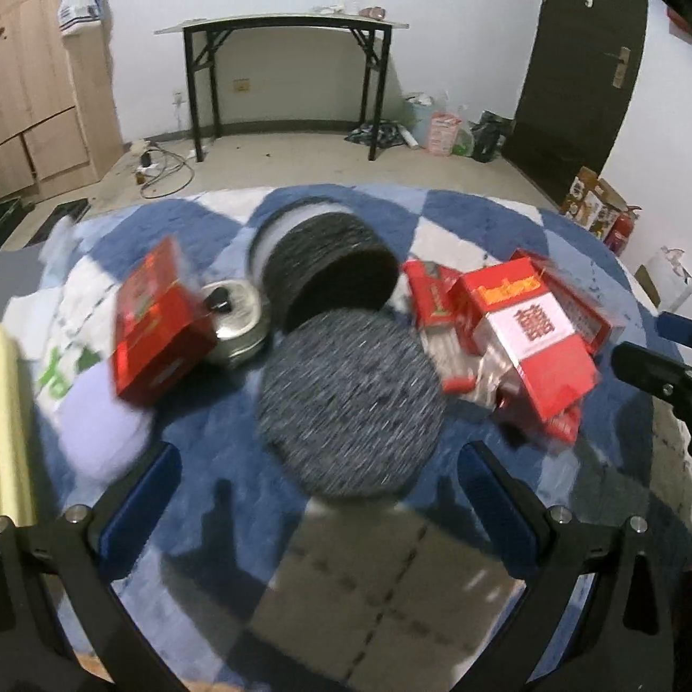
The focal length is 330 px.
Is the round dark grey disc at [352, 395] narrow enough to grasp if the fingers open to 5.3 in? (Y/N)
Y
Which horizontal direction in the frame leads the red box at [509, 311] to the round dark grey disc?
left
